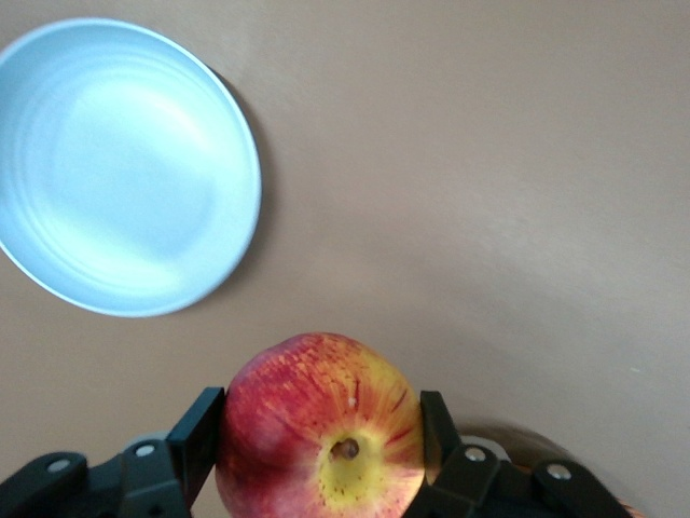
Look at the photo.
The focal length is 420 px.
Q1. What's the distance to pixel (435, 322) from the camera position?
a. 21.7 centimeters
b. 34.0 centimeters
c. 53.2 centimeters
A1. b. 34.0 centimeters

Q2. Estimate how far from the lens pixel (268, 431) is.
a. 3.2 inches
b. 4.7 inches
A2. b. 4.7 inches

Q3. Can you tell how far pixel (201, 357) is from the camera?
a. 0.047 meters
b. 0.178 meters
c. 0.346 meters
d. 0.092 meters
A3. c. 0.346 meters

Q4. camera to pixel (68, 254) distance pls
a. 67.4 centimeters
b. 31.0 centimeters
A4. b. 31.0 centimeters

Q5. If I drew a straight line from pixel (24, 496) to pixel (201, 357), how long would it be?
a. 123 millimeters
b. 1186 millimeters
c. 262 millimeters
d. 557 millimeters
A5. c. 262 millimeters

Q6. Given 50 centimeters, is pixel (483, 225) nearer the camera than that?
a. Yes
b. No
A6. a. Yes

